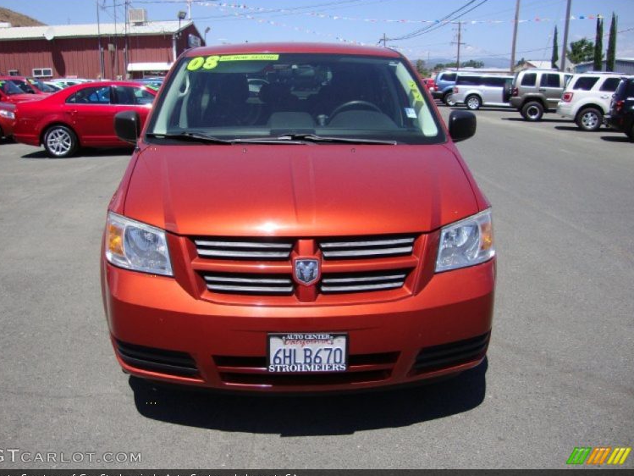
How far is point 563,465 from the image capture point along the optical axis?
284 centimetres

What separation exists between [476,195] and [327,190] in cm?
79

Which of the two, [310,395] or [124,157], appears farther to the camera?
[124,157]

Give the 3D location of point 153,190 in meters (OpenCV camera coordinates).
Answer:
(-0.79, -0.23, 3.06)

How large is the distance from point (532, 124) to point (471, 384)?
78.1 feet

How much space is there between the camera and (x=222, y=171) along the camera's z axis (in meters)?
3.19

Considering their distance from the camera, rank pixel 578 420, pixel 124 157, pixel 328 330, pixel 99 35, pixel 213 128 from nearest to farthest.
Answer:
pixel 328 330 < pixel 578 420 < pixel 213 128 < pixel 124 157 < pixel 99 35

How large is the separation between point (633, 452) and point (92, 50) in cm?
5912

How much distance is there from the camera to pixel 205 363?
2.76m

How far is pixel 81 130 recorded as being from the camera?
531 inches

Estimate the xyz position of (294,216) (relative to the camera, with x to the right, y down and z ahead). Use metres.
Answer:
(-0.10, -0.10, 2.79)

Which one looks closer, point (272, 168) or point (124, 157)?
point (272, 168)

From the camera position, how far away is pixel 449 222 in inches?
116

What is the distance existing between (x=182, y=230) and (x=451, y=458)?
1.59m

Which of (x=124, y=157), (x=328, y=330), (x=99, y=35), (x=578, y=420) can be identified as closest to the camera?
(x=328, y=330)

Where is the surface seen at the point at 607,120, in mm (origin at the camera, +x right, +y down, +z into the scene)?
(8464, -3418, 18365)

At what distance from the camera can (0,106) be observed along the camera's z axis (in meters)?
15.9

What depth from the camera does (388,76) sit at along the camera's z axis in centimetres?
439

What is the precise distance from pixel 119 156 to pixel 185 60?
33.1 ft

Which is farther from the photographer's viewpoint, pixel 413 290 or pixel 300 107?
pixel 300 107

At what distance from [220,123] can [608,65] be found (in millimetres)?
63097

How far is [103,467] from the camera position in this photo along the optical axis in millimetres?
2797

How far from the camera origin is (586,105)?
70.6 feet
